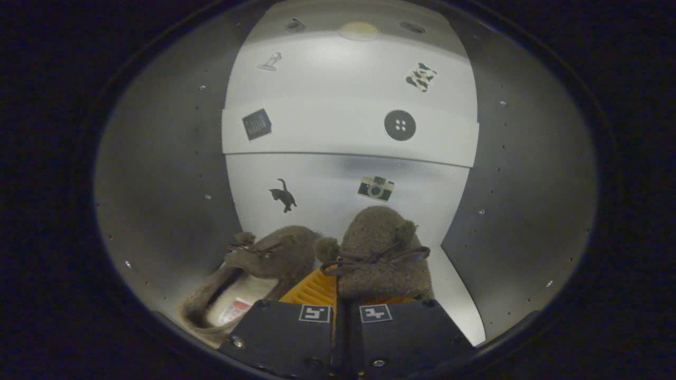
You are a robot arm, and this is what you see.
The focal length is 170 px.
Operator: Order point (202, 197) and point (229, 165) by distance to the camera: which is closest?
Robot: point (202, 197)
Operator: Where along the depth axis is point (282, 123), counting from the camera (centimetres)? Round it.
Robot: 17 cm
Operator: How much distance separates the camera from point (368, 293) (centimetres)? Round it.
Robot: 9 cm
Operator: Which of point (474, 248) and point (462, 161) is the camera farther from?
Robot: point (462, 161)
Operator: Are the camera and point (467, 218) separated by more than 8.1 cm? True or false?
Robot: true
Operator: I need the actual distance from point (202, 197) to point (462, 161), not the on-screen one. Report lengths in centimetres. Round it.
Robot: 33 cm
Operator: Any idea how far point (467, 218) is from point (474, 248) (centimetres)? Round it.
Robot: 5 cm
